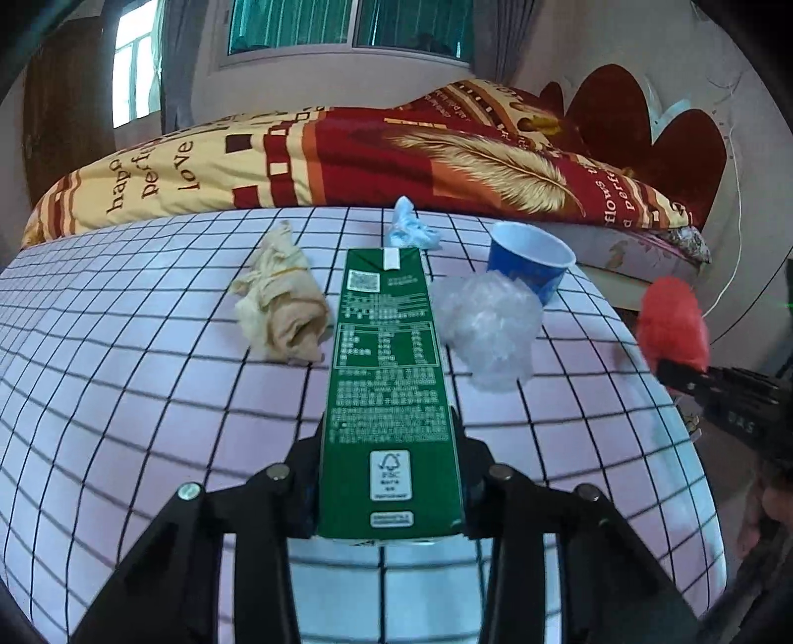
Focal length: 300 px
Operator: Which of the blue cup near (524, 240) and the green milk carton near (389, 475) is at the greater distance from the camera? Return JSON.
Robot: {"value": "blue cup"}
Operator: Give me the depth of the yellow cloth near (282, 311). (in mm) A rough figure will do. Return JSON.
Robot: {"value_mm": 178}
Operator: In the real world, how wide is the green milk carton near (389, 475) (mm)? A rough figure will do. Return JSON.
Robot: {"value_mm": 36}
Operator: Estimate, in the real 3D scene, the distance from the blue cup near (524, 240) to the green milk carton near (389, 475). (in mm) A rough figure will do. Return JSON.
Robot: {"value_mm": 274}
